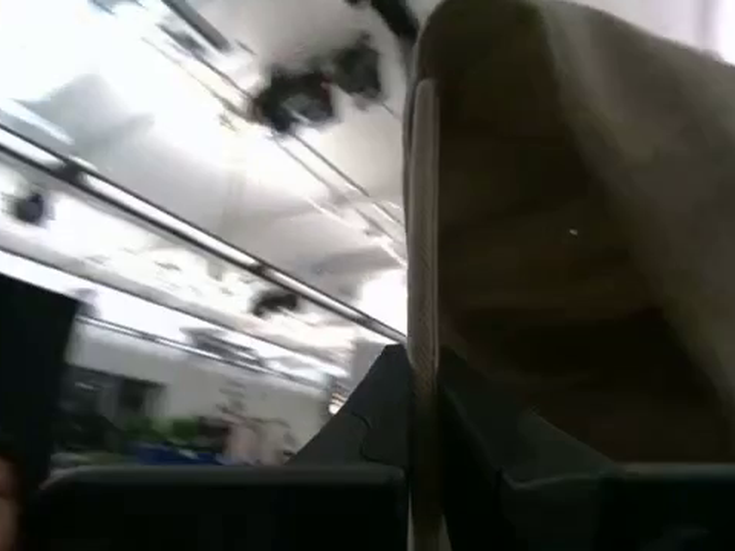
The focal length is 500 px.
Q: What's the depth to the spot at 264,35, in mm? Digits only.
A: 2385
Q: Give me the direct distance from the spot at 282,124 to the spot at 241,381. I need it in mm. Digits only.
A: 2303
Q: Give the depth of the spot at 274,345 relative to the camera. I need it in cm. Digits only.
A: 464.5
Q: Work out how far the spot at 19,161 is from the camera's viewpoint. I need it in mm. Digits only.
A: 2988
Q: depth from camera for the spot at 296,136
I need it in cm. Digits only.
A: 304.5
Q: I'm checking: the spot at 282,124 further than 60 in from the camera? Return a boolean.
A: True
